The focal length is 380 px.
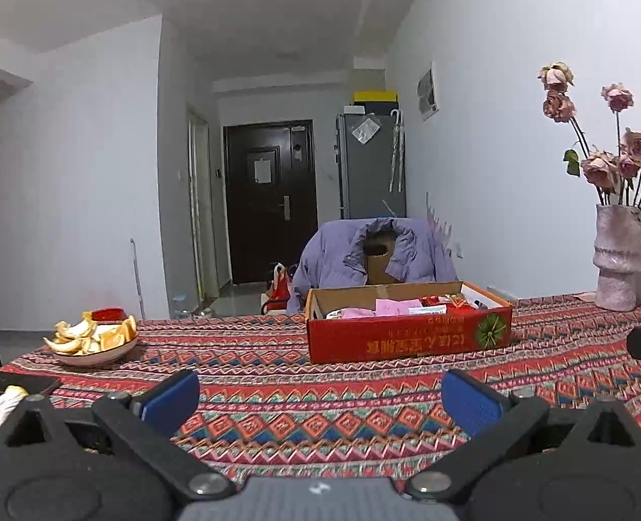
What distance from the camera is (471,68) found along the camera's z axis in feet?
5.375

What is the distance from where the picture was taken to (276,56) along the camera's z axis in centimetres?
378.9

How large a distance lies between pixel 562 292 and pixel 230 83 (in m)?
4.499

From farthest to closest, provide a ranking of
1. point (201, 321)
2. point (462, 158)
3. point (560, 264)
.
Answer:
point (462, 158)
point (560, 264)
point (201, 321)

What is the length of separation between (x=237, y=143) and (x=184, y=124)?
4.969ft

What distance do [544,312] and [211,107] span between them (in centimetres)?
452.9

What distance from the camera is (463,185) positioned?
6.455 ft

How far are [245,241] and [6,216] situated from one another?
10.082 feet

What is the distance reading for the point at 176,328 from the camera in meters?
0.762

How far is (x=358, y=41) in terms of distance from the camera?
329.1 cm

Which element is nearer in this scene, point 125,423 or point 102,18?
point 125,423

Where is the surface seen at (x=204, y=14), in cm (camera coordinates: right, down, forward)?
(-99.0, -212.6, 267.6)

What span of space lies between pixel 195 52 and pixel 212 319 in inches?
144.65

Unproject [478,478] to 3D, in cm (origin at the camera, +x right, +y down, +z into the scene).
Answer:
(3.0, 4.1, 5.9)

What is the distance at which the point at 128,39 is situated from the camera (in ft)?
8.270

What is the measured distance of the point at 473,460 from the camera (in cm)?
6.3

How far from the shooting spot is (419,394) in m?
0.446

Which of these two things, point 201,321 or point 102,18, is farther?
point 102,18

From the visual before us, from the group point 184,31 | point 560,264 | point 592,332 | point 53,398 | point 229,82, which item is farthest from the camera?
point 229,82

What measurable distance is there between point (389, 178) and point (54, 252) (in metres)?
3.019

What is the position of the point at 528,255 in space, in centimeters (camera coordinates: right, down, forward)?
(81.4, -2.6, 134.1)

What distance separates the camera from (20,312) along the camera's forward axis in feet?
9.226
